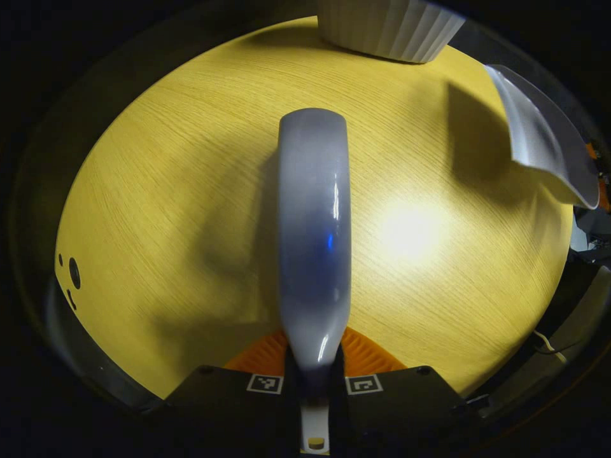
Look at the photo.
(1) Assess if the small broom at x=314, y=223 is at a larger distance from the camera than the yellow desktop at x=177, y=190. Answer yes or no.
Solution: no
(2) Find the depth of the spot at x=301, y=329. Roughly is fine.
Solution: around 9 cm
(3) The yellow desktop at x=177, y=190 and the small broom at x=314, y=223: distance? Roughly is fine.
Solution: around 10 cm
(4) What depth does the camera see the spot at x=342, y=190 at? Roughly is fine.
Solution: around 9 cm
